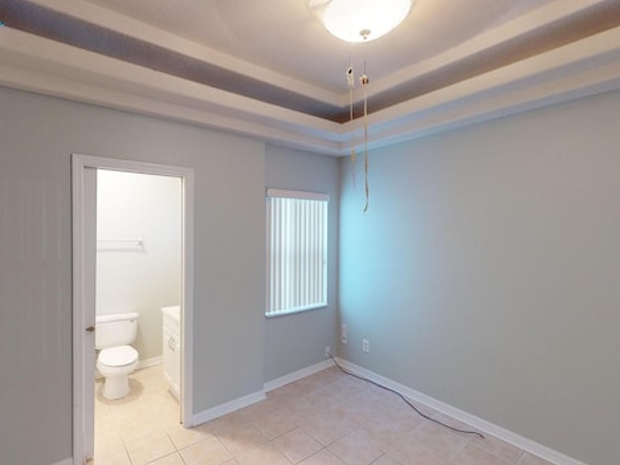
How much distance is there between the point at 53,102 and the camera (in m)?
1.76

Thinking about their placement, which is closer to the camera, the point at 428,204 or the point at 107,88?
the point at 107,88

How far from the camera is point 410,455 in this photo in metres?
2.30

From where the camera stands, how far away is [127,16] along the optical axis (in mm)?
1656

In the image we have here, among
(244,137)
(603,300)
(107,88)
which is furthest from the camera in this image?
(244,137)

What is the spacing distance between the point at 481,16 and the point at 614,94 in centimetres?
98

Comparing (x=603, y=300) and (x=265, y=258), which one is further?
(x=265, y=258)

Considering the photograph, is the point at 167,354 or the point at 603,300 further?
the point at 167,354

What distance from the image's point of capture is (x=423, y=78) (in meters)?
2.49

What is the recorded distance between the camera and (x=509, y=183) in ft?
8.36

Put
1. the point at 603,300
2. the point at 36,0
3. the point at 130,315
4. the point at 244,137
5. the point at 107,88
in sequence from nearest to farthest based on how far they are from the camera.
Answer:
the point at 36,0 < the point at 107,88 < the point at 603,300 < the point at 244,137 < the point at 130,315

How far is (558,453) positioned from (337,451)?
1.46 meters

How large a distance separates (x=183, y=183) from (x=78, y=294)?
104 centimetres

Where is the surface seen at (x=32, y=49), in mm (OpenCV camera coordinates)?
(-1433, -941, 1468)

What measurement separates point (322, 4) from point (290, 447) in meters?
2.71

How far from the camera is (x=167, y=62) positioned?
2.09m

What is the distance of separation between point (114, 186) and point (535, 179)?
3824 millimetres

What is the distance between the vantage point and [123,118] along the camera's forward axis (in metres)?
2.04

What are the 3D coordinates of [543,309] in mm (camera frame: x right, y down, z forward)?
(1590, 534, 2423)

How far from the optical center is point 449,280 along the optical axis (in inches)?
112

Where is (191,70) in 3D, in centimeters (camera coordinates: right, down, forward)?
(-87, -117, 221)

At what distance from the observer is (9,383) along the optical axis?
5.43 feet

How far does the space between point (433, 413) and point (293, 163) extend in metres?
2.57
